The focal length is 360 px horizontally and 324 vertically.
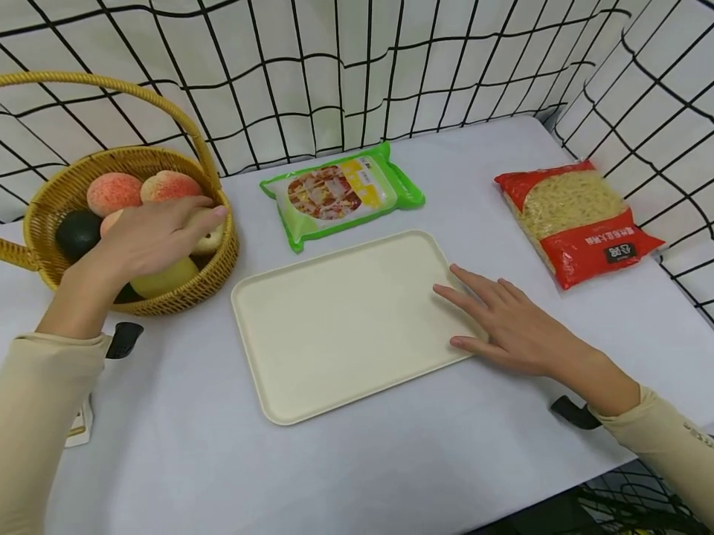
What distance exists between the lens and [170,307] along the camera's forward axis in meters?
0.456

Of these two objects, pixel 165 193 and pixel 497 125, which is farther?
pixel 497 125

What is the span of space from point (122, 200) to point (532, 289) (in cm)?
57.3

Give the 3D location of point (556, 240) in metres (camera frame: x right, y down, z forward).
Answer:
(0.288, -0.043, 0.515)

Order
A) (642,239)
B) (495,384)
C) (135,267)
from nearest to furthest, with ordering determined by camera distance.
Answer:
(135,267) < (495,384) < (642,239)

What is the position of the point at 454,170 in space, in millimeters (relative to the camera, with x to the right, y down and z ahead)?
(165, -183, 610)

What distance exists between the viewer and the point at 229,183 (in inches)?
22.52

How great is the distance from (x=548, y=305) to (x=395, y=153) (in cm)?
36.9

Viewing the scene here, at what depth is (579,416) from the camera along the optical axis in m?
0.411

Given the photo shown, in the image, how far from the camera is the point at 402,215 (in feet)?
1.867

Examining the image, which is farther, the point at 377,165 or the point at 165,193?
the point at 377,165

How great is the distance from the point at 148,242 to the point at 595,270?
561 millimetres

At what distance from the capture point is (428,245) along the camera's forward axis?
0.530 metres

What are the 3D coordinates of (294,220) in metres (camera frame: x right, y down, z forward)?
(-0.090, -0.076, 0.524)

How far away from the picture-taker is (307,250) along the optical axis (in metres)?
0.533

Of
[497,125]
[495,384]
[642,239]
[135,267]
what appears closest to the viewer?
[135,267]

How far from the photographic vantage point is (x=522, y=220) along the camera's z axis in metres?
0.555

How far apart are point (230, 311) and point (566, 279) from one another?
1.514 ft

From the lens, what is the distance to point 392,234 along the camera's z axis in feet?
1.753

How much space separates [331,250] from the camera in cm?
52.4

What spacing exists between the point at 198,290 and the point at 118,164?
9.62 inches

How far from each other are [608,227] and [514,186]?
0.489 feet
